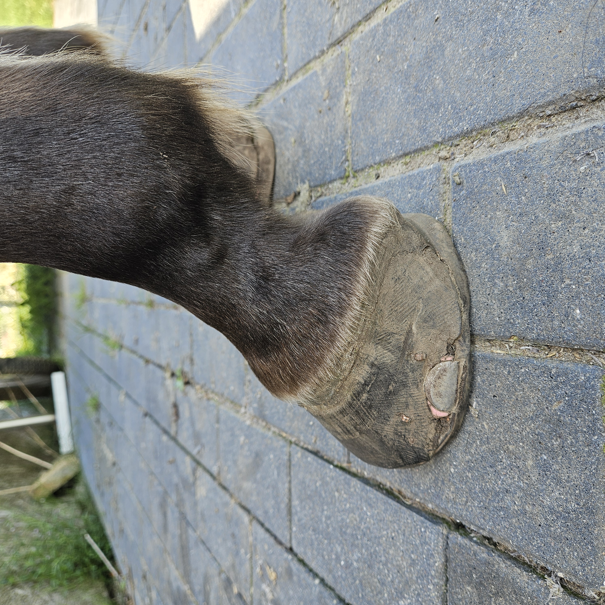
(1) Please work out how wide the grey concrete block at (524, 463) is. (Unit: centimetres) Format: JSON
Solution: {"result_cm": 13}
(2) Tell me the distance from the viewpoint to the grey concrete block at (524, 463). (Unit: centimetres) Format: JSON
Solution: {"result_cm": 32}
